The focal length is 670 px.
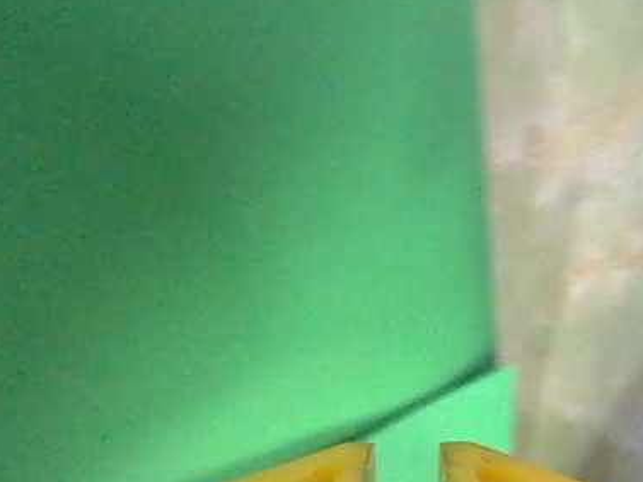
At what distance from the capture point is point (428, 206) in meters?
0.134

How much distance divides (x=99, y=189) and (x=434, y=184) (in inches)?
2.51

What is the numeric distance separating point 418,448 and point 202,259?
0.064 m

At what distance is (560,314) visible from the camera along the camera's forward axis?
0.162 meters

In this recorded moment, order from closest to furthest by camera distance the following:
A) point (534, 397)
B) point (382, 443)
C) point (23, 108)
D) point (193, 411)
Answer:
point (23, 108) < point (193, 411) < point (382, 443) < point (534, 397)

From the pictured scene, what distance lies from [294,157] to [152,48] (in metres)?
0.029

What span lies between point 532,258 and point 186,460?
88mm

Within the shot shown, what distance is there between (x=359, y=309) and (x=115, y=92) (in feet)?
0.190

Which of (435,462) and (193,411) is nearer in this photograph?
(193,411)

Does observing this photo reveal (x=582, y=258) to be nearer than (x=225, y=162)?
No

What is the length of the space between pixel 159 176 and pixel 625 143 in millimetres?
122

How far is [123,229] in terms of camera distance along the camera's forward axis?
103 mm

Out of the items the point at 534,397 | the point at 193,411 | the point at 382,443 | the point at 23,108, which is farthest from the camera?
the point at 534,397

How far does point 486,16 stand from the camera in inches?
5.29

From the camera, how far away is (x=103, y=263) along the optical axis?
102 mm

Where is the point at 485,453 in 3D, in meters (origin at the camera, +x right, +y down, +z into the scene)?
(0.021, 0.027, 0.084)

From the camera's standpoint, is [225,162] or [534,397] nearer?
[225,162]

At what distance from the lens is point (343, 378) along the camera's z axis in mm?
129

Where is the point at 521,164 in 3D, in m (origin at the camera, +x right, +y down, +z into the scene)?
(0.045, -0.017, 0.147)

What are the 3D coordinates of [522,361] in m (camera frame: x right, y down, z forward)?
(0.048, 0.029, 0.157)

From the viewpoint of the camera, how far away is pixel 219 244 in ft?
0.365

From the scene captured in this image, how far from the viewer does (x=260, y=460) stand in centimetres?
12.2

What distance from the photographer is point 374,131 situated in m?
0.124
